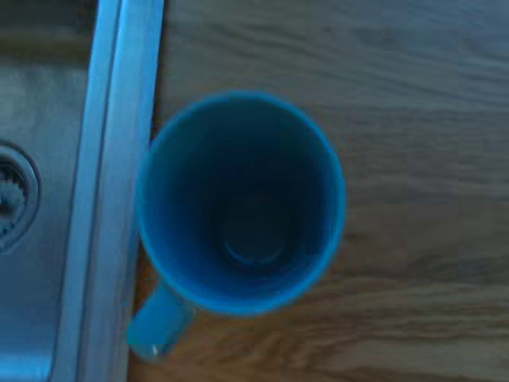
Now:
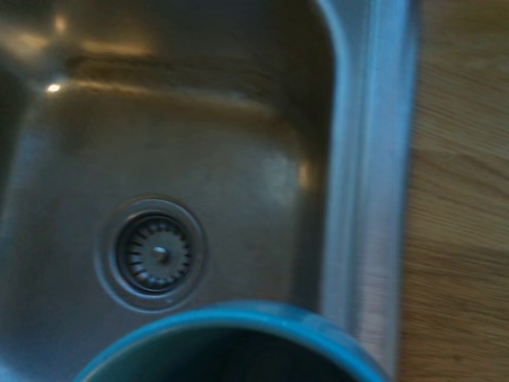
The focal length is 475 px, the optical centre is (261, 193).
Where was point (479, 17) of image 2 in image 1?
out of view
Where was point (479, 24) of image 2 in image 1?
out of view
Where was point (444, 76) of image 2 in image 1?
out of view
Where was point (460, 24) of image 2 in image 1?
out of view
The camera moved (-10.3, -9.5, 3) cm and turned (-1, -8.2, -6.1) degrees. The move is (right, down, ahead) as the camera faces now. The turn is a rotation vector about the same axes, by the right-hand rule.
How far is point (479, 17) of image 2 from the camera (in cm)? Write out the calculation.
Same point in image 1: out of view, so can't triangulate
Estimated depth ≈ 30.4 cm
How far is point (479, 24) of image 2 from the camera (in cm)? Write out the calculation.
Same point in image 1: out of view, so can't triangulate
Estimated depth ≈ 30.3 cm
